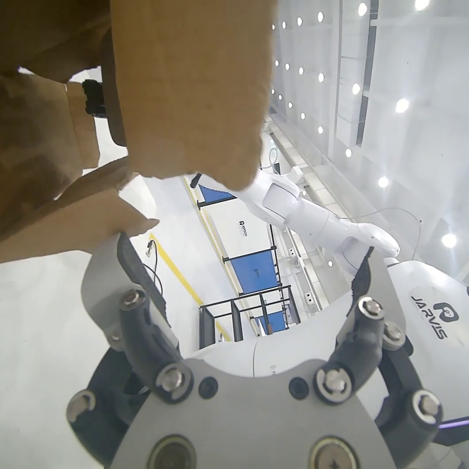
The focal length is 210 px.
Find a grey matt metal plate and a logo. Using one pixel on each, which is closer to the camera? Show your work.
Grey matt metal plate: at (252, 424), depth ≈ 5.1 cm
Logo: at (447, 315), depth ≈ 30.1 cm
Comparison: 5.1 < 30.1
Closer: grey matt metal plate
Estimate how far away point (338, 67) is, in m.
4.472
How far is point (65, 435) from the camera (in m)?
0.207
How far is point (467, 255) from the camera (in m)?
3.274
